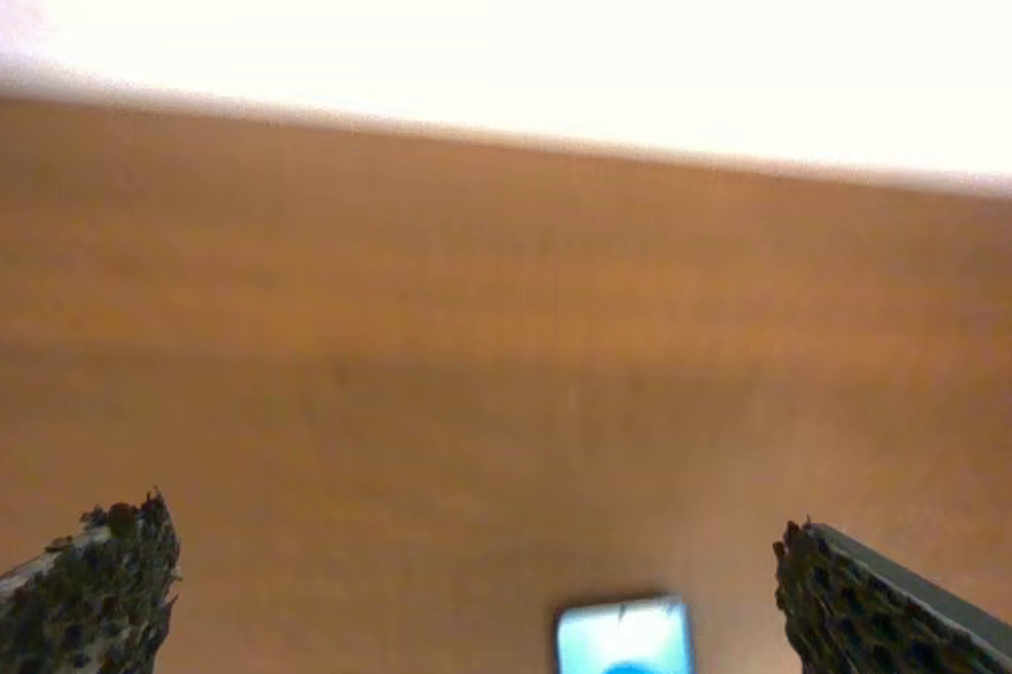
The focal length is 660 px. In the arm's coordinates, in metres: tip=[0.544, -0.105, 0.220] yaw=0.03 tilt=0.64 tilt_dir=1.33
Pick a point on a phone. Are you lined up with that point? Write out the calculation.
Phone: pixel (620, 640)
Where the gripper would land if lowered vertically: (395, 465)
Offset right in the image ≈ 0.114 m
Offset up in the image ≈ -0.085 m
Image right, in the arm's axes = (cos(yaw), sin(yaw)) = (cos(0.03), sin(0.03)) = (1.000, 0.030)
Image up, in the arm's axes = (-sin(yaw), cos(yaw)) = (-0.030, 1.000)
Move = offset right · image right + offset up · image up = 0.114 · (1.000, 0.030) + (-0.085) · (-0.030, 1.000) = (0.117, -0.082) m
Target = tip + move = (0.544, -0.105) + (0.117, -0.082) = (0.661, -0.187) m
Length of the move = √(0.117² + (-0.082)²) = 0.143 m
Lined up (within 0.02 m)? 0.143 ≥ 0.02, so no
